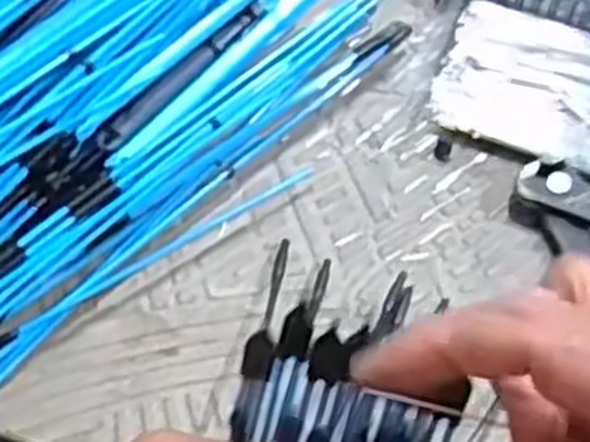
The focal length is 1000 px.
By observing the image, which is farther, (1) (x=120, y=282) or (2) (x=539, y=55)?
(2) (x=539, y=55)

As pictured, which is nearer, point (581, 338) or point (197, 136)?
point (581, 338)

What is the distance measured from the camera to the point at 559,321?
0.196 metres

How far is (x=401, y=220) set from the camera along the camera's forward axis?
16.51 inches

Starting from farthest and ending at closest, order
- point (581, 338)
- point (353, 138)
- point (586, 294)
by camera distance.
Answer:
point (353, 138) → point (586, 294) → point (581, 338)

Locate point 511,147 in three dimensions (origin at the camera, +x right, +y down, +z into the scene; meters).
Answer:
(0.096, -0.033, 0.439)

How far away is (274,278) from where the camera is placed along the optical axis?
39.9 centimetres

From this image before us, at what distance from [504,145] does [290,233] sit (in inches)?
4.13

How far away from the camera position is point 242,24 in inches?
16.85

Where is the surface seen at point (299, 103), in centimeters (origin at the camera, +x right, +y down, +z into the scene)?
(0.2, -5.2, 44.1)

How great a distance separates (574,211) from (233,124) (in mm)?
147

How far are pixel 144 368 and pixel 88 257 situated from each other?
0.049 meters

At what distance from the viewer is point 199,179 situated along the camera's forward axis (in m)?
0.417

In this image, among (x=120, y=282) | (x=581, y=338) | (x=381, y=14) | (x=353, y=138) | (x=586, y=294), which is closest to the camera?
(x=581, y=338)

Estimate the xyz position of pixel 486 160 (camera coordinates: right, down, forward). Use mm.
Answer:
(84, -27, 436)

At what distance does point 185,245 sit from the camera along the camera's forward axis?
408 mm

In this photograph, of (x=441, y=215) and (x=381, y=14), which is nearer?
(x=441, y=215)

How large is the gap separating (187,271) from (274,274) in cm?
3.5

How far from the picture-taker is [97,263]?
1.293ft

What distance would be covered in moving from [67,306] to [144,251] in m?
0.037

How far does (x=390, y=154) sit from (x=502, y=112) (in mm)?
56

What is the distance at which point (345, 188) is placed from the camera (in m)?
0.426

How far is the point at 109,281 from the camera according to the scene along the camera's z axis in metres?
0.394
